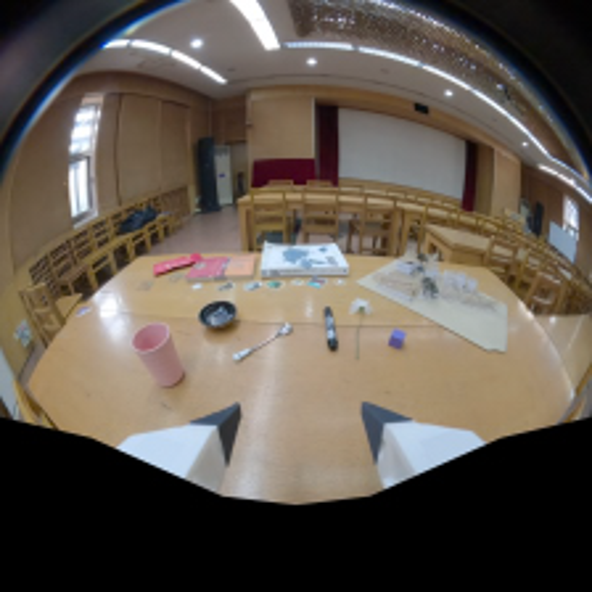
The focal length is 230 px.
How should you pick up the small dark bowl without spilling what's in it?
Grip it gently by the rim and keep it level while lifting it slowly.
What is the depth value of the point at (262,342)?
I'd estimate 48.5 centimeters.
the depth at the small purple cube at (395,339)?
The camera is 45.7 centimeters from the small purple cube at (395,339).
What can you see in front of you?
I see a wooden table with assorted small items on it, in a large room with rows of wooden chairs and a big white screen at the far end.
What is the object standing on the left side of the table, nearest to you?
A pink cup
